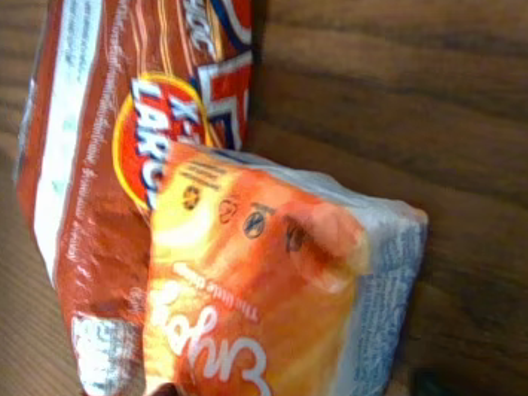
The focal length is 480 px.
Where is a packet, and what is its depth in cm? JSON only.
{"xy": [287, 253], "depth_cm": 7.4}
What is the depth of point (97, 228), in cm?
10.8
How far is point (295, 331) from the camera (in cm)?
7.5
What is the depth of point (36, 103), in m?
0.118
